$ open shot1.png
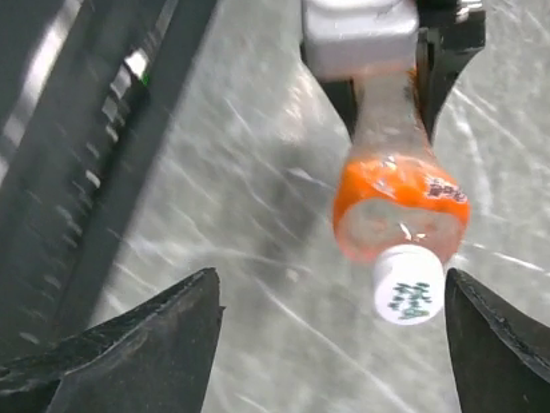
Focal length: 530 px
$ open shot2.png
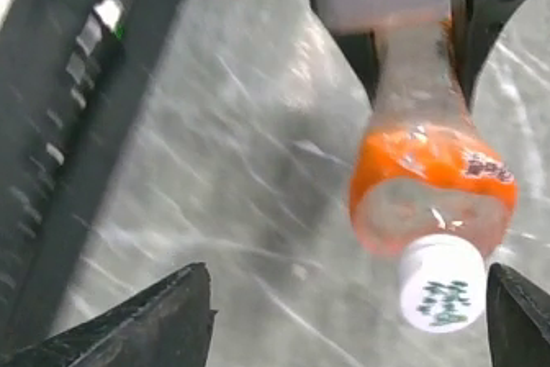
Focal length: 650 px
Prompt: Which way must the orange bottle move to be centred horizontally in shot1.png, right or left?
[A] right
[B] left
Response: [B]

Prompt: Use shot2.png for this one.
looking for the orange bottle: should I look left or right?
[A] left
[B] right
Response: [B]

